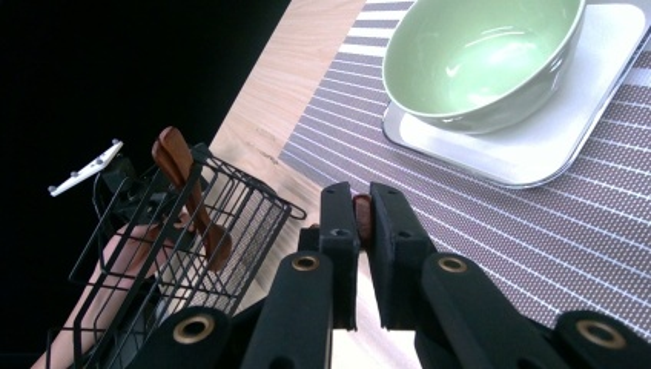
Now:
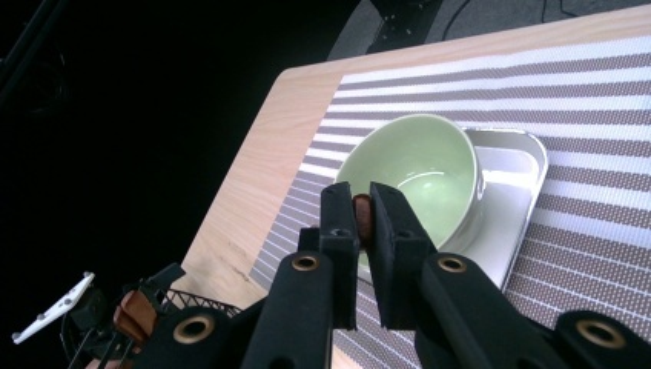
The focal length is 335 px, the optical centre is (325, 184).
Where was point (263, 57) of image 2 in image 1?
out of view
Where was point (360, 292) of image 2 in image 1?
[401, 167]
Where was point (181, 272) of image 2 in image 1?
[209, 154]
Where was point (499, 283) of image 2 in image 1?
[571, 149]
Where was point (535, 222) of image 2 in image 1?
[627, 83]
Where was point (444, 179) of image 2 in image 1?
[522, 39]
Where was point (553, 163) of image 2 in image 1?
out of view
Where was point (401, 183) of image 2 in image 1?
[465, 49]
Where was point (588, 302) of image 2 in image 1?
out of view
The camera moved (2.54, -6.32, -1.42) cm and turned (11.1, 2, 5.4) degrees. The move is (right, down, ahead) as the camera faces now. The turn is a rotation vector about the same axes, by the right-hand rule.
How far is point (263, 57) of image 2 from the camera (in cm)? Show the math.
In image 1: out of view, so can't triangulate
Depth by eye: about 128.8 cm
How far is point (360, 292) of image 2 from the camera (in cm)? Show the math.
In image 1: (401, 167)
Lens distortion: small
Without the rotation = (401, 167) rotated by (-11.1, -2, -5.4) degrees = (390, 225)
Shift in y = 225 - 292 = -67 px
Pixels from centre = 225 - 184 = 41 px
Depth = (focal length * move down - pixels from centre * move ahead) / shift = (335 * (-6.32) - 41 * (-1.42)) / (-67) = (-2117.2 - (-58.22)) / (-67) = -2058.98 / (-67) = 30.7 cm
